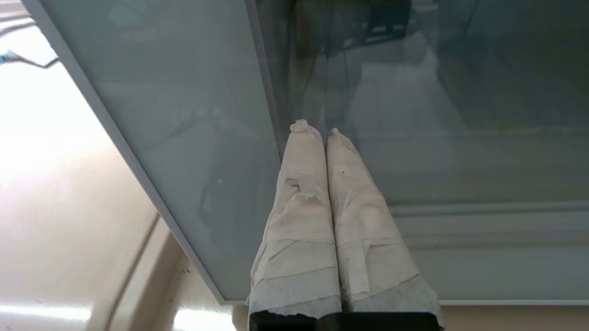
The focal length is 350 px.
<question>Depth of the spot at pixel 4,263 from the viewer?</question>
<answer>0.30 metres</answer>
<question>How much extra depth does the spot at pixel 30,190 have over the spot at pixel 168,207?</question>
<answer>0.20 metres</answer>
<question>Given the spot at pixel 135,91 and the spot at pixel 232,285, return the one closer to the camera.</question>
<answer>the spot at pixel 135,91</answer>
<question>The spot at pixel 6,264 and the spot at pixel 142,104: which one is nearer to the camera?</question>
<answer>the spot at pixel 142,104</answer>
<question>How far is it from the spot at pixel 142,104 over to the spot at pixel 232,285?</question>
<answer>0.14 metres</answer>
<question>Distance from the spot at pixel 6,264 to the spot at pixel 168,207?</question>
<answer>0.24 metres</answer>
